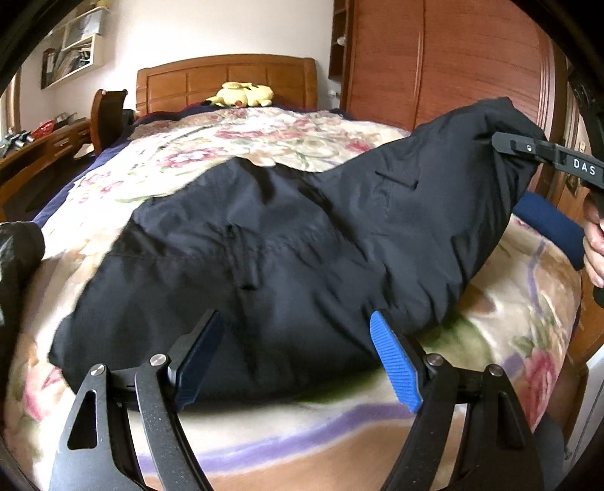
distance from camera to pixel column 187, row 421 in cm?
10.4
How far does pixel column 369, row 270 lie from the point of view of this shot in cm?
17.0
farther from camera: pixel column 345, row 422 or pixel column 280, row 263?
pixel column 280, row 263
